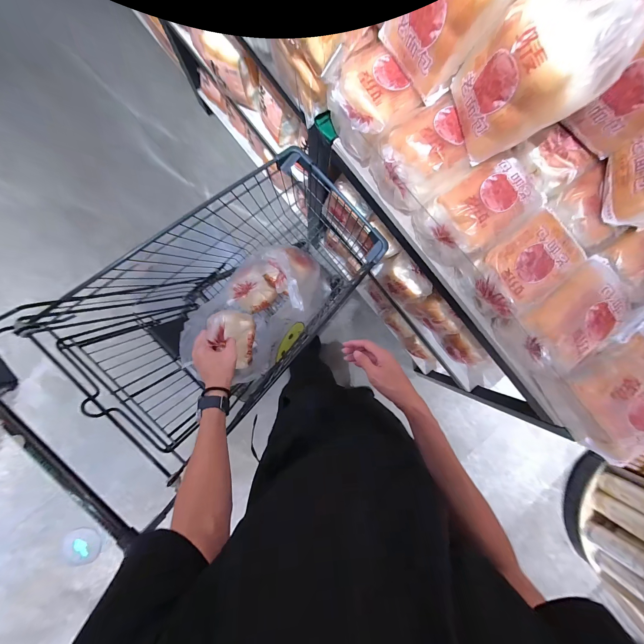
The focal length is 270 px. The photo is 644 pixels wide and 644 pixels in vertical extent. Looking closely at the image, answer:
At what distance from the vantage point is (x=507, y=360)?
2.021 ft

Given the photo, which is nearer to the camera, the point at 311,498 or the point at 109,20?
the point at 311,498

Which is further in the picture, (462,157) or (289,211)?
(289,211)

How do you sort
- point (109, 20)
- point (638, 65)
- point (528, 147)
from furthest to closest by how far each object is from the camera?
point (109, 20) → point (528, 147) → point (638, 65)

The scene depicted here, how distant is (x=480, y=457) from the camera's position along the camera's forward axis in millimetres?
1520

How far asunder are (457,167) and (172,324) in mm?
820

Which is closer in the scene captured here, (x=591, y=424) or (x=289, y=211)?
(x=591, y=424)

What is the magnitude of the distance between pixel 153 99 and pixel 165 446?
1.67 meters

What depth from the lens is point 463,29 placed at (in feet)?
1.25

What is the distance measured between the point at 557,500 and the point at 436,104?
2020 mm

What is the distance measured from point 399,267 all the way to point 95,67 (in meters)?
1.88

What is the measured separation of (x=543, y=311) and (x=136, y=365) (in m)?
0.87

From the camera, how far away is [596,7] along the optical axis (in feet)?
0.99

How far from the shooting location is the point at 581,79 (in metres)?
0.34

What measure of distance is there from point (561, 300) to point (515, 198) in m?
0.20

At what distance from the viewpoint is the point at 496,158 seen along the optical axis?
0.50 metres

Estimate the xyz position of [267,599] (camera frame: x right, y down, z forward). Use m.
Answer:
(-0.066, 0.333, 0.326)

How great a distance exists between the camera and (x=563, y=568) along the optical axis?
1.49 m

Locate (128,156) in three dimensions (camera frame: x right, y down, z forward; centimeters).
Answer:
(-105.0, -90.1, 147.6)

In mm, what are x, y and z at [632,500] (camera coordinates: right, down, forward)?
(1449, 832, 1267)

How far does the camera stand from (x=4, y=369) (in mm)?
1301

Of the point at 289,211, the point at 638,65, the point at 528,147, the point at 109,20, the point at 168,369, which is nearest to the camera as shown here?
the point at 638,65

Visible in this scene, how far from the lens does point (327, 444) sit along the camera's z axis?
0.46 m
